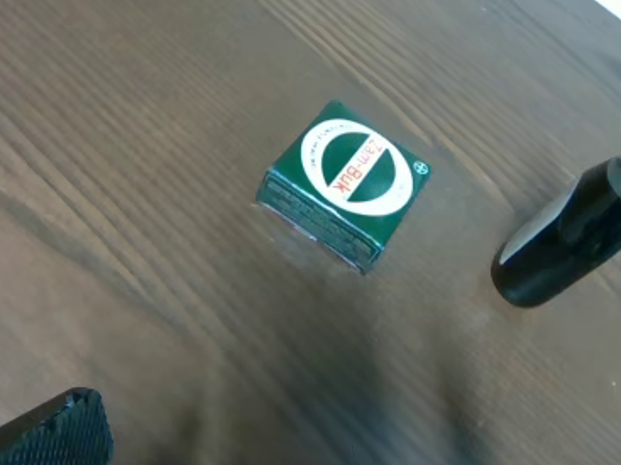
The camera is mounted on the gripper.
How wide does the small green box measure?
5.9 cm
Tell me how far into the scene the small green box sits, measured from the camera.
25.0 cm
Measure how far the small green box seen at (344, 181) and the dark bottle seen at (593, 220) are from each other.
11.0 cm
